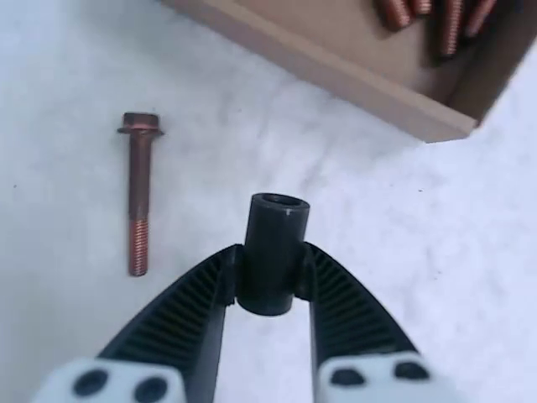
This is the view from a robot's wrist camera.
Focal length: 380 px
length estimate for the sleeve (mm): 40
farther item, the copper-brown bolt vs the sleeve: copper-brown bolt
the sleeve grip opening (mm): 18
